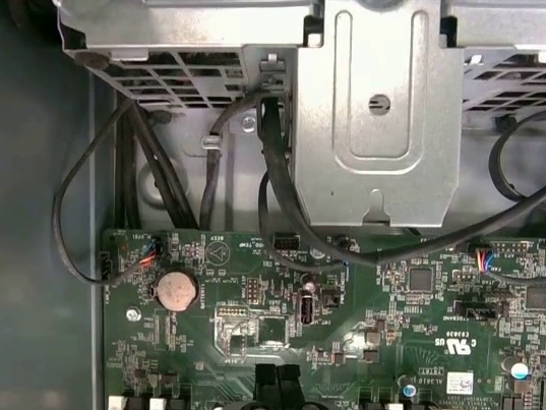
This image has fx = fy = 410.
Tell me the distance from the viewpoint to the spot at 536,61. A rough figure will do.
Answer:
130 mm
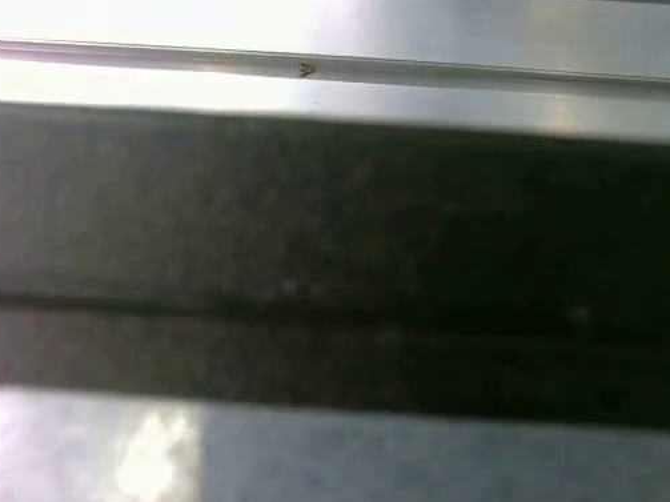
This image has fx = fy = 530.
Tell me the distance from the viewpoint to the spot at 641,92. A rough figure will do.
Answer:
203 mm
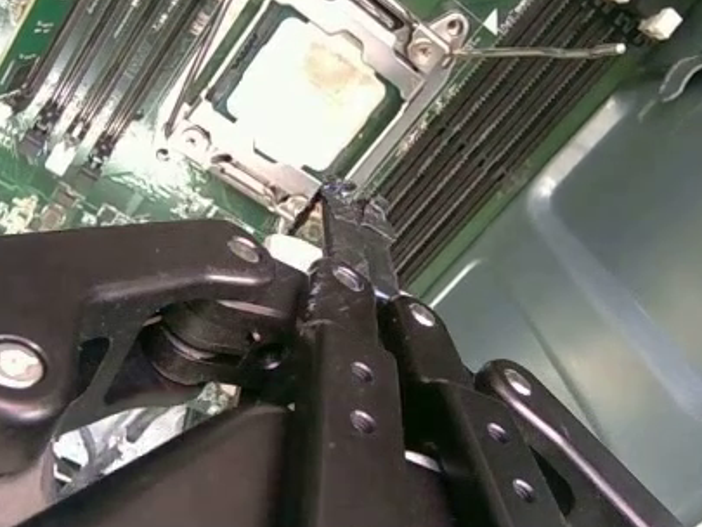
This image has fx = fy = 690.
Tell me the distance from the viewpoint to the spot at 545,28. A rough figure will do.
Answer:
239 mm
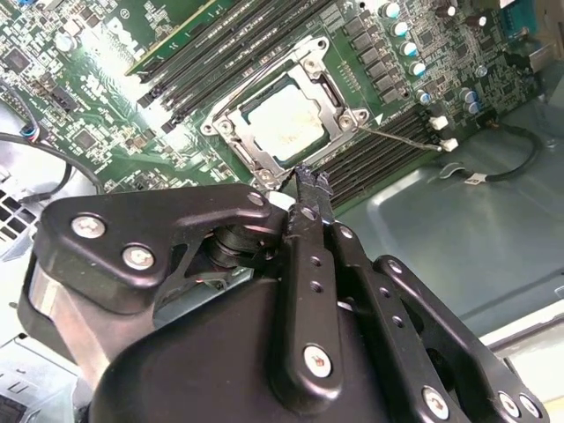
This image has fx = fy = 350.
Tell me the distance from the viewpoint to the spot at 522,210. A rough figure will do.
Answer:
197 mm
